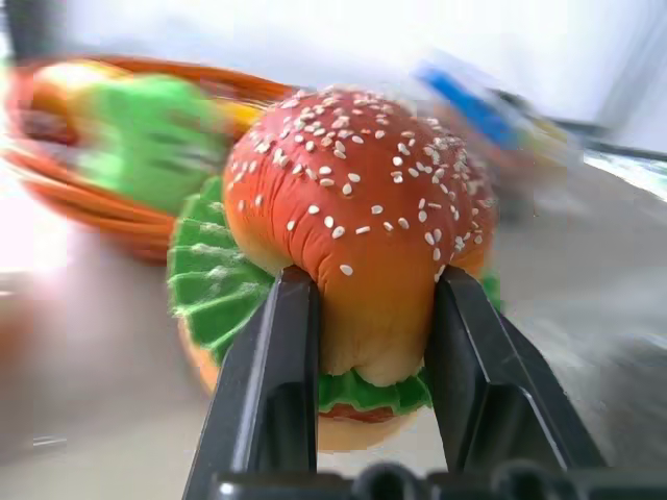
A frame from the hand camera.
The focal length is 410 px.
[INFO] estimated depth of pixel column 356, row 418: 4.0 inches
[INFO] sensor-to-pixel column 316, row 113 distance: 3.8 inches
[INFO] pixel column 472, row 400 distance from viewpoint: 2.5 inches
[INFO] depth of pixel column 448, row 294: 3.0 inches
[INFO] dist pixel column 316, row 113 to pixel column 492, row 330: 2.5 inches
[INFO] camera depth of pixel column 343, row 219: 3.1 inches
